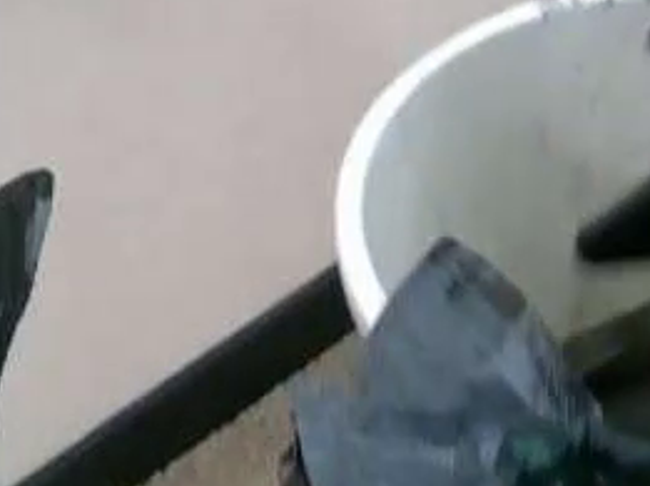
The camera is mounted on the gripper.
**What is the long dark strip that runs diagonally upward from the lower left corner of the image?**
A dark baseboard

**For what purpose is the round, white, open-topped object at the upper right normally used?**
Holding waste or other items

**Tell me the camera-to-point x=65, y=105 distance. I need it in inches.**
Seen from the camera, point x=65, y=105 lies at a depth of 19.3 inches.

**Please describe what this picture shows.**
The picture shows a blurry close view of a white, round bin or bucket at the upper right, with a crumpled-looking grey-blue object in front of it, dark pointed shapes at the left and right edges, and a pale wall with a dark baseboard behind.

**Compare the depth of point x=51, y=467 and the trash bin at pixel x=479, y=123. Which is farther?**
Of point x=51, y=467 and the trash bin at pixel x=479, y=123, the more remote from the camera is point x=51, y=467.

